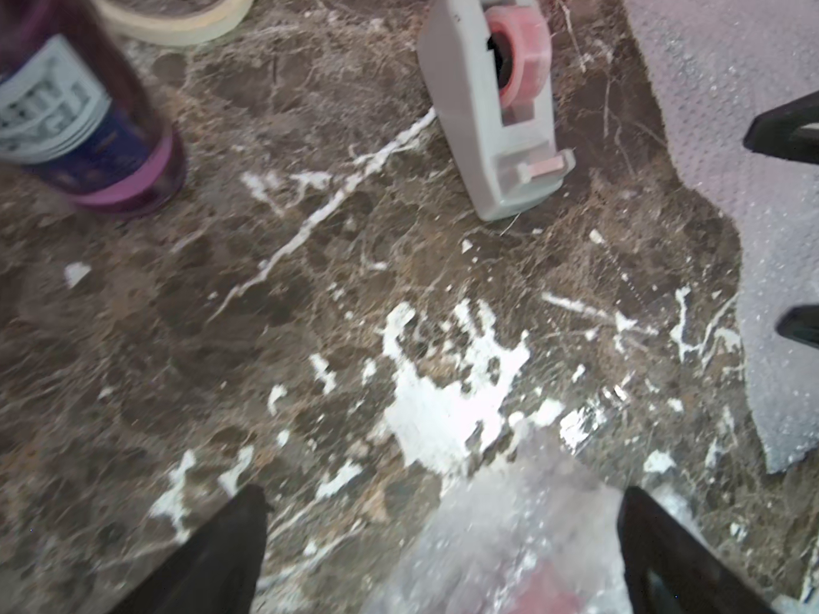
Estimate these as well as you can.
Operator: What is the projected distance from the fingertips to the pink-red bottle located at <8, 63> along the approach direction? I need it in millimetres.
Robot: 39 millimetres
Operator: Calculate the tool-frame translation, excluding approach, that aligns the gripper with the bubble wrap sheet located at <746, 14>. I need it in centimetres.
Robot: 26.3 centimetres to the right, 12.8 centimetres up
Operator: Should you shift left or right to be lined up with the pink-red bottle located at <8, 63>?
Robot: left
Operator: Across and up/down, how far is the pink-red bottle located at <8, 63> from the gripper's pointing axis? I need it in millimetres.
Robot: 98 millimetres to the left, 89 millimetres up
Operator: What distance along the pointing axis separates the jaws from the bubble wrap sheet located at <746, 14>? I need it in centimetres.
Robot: 33.8 centimetres
